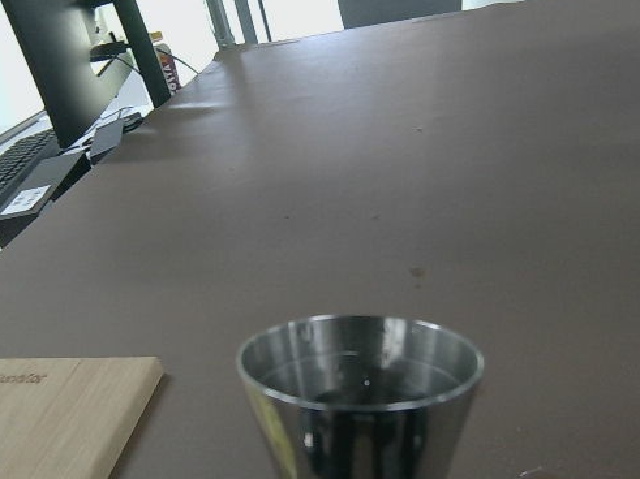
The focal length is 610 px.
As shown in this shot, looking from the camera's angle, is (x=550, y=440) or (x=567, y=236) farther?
(x=567, y=236)

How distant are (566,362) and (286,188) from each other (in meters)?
0.381

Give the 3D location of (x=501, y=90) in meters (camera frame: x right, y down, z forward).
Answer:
(0.240, -0.198, 0.811)

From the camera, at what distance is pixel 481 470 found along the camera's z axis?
33.2 cm

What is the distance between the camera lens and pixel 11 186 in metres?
1.111

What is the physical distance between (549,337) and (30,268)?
51.9 centimetres

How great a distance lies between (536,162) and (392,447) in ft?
1.854

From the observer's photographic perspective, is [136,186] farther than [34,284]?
Yes

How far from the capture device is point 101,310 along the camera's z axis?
0.544 metres

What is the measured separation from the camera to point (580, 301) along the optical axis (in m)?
0.433

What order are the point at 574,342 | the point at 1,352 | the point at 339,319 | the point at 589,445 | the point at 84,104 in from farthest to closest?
the point at 84,104 > the point at 1,352 > the point at 574,342 > the point at 589,445 > the point at 339,319

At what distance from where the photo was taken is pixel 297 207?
0.640m

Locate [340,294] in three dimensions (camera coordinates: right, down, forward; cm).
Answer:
(1.7, 4.5, 49.5)

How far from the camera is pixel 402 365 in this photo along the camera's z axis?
145mm

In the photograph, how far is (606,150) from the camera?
614mm

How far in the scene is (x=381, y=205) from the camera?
609mm

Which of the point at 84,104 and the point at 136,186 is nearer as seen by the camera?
the point at 136,186

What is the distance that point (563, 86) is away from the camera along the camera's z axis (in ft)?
2.547

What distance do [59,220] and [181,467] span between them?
1.521 feet

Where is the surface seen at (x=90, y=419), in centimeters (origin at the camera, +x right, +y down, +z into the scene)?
(-15.3, 12.1, 40.2)

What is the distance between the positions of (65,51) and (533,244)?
0.768 meters

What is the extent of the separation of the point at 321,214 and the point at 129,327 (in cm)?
21.9

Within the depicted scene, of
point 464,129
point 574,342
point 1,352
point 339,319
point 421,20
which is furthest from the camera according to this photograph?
point 421,20
